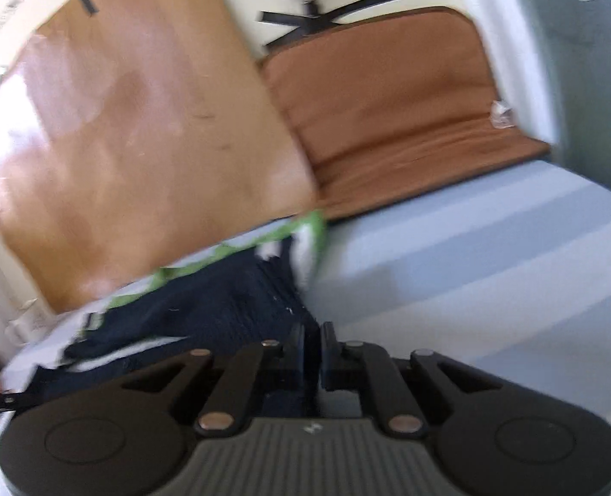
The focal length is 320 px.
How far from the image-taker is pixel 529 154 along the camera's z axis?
0.317m

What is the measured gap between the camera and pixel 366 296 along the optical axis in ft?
0.801

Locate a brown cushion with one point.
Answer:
(404, 107)

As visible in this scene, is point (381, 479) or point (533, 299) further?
point (533, 299)

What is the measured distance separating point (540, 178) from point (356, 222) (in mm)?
223

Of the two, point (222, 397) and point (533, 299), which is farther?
point (533, 299)

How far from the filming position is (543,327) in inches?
5.62

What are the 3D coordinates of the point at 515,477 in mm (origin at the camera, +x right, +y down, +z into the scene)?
(35, 38, 34)

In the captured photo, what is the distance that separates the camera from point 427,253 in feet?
0.846

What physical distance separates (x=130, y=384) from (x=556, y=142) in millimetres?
489

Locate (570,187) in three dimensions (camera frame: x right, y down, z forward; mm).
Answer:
(270, -66, 239)

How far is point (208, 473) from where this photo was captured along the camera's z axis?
41mm

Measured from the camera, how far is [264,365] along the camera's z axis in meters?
0.087

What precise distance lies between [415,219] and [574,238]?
0.163 meters

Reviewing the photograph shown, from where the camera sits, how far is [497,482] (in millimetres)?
34

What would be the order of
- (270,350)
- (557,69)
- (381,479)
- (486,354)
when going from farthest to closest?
(557,69)
(486,354)
(270,350)
(381,479)

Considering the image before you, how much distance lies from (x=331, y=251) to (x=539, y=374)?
9.32 inches

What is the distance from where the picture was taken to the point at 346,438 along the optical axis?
5.1 cm
